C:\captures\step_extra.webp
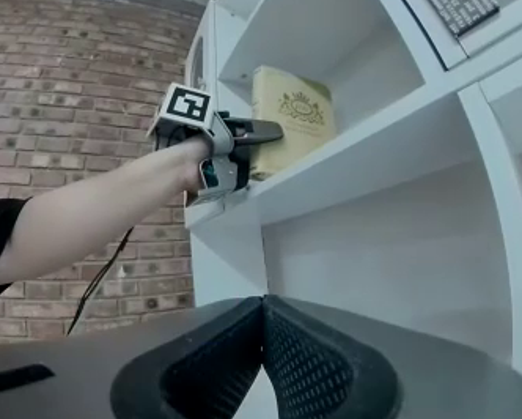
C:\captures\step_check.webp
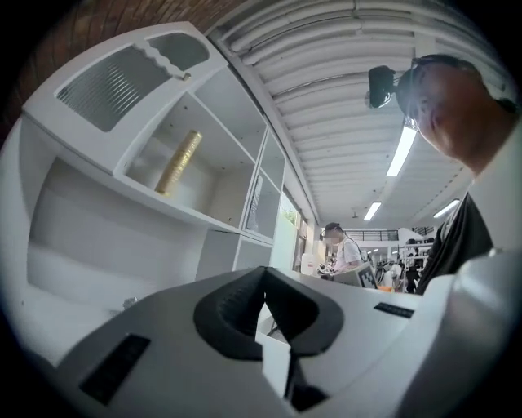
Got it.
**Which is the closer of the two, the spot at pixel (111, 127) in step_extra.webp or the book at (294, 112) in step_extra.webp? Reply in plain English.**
Of the spot at pixel (111, 127) in step_extra.webp and the book at (294, 112) in step_extra.webp, nearest the camera position is the book at (294, 112) in step_extra.webp.

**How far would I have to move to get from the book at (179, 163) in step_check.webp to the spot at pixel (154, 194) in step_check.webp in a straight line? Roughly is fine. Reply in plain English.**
The vector from the book at (179, 163) in step_check.webp to the spot at pixel (154, 194) in step_check.webp has a length of 4 inches.

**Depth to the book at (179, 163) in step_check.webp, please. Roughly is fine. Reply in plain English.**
Seen from the camera, the book at (179, 163) in step_check.webp lies at a depth of 11 inches.

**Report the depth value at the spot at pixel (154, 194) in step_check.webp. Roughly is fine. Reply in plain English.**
The range from the camera to the spot at pixel (154, 194) in step_check.webp is 9 inches.

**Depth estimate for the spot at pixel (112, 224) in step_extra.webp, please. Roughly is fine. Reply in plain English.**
From where the picture was taken, the spot at pixel (112, 224) in step_extra.webp is about 10 inches away.

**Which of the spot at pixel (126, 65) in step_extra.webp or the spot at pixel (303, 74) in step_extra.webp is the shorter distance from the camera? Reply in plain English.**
Of the spot at pixel (126, 65) in step_extra.webp and the spot at pixel (303, 74) in step_extra.webp, the lower depth value goes to the spot at pixel (303, 74) in step_extra.webp.

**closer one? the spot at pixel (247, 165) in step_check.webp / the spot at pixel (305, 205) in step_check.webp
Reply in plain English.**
Between the spot at pixel (247, 165) in step_check.webp and the spot at pixel (305, 205) in step_check.webp, the lens is nearest to the spot at pixel (247, 165) in step_check.webp.

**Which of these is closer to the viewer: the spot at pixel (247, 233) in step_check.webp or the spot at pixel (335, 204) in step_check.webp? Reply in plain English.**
In the comparison between the spot at pixel (247, 233) in step_check.webp and the spot at pixel (335, 204) in step_check.webp, the closer to the camera is the spot at pixel (247, 233) in step_check.webp.

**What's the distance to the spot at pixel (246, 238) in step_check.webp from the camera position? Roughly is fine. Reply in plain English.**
Seen from the camera, the spot at pixel (246, 238) in step_check.webp lies at a depth of 19 inches.

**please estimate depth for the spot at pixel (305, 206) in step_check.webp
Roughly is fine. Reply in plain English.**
The distance between the camera and the spot at pixel (305, 206) in step_check.webp comes out to 134 inches.

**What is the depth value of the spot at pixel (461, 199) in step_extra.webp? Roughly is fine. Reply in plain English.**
The range from the camera to the spot at pixel (461, 199) in step_extra.webp is 13 inches.

